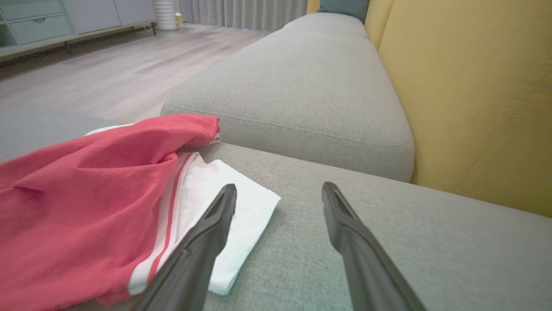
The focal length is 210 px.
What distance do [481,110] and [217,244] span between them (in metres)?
0.40

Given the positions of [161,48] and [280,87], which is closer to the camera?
[280,87]

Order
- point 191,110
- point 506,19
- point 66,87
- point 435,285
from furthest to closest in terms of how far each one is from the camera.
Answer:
point 66,87, point 191,110, point 506,19, point 435,285

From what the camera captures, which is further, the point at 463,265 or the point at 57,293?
the point at 463,265

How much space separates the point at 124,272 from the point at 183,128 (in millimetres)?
140

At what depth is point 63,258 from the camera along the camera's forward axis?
121mm

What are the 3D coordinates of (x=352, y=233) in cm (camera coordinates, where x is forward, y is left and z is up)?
(7.8, -2.8, -2.2)

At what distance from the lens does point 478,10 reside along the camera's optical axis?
1.077 ft

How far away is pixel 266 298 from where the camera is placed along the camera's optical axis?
133mm

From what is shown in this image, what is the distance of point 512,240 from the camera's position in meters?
0.19

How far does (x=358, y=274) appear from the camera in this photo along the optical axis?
68 millimetres

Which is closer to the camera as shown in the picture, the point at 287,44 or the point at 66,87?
the point at 287,44

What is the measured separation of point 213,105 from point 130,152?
0.948 feet

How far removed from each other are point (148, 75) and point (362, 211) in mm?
1769

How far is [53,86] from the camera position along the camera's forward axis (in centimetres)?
129.1

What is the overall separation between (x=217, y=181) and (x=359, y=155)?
0.28 meters

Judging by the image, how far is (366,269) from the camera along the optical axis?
0.07m

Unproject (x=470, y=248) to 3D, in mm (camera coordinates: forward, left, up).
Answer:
(178, -168, -66)

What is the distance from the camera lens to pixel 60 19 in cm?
153.5

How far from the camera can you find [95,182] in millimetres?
137

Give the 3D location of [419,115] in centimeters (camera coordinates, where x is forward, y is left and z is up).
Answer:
(46.0, -31.4, 12.6)

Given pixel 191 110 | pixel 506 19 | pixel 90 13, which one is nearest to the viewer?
pixel 506 19

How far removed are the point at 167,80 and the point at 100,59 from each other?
85.4 cm
